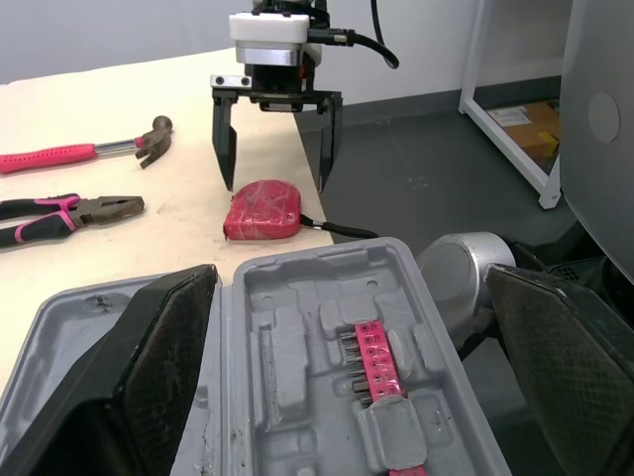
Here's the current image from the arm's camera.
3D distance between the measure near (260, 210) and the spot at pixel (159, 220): 9 centimetres.
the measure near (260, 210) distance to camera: 31 centimetres.
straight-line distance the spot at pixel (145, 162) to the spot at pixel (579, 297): 40 centimetres.
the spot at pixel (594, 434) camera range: 6 centimetres.
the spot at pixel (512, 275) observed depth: 9 centimetres.
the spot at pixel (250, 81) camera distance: 27 centimetres.
